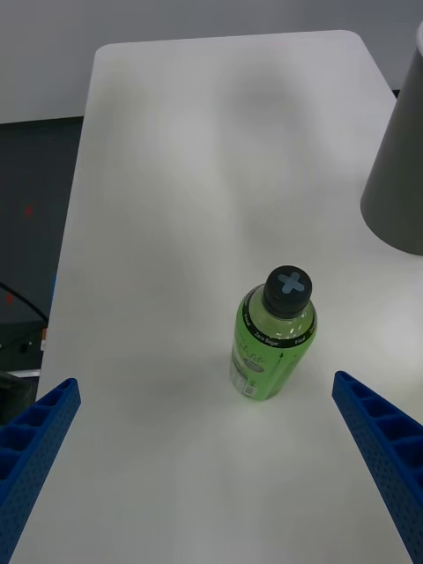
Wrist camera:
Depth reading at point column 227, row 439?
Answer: About 367 millimetres
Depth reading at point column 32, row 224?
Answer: About 1492 millimetres
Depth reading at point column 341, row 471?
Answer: About 351 millimetres
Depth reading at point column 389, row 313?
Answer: About 440 millimetres
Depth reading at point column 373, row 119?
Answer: About 635 millimetres
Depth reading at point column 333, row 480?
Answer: About 347 millimetres
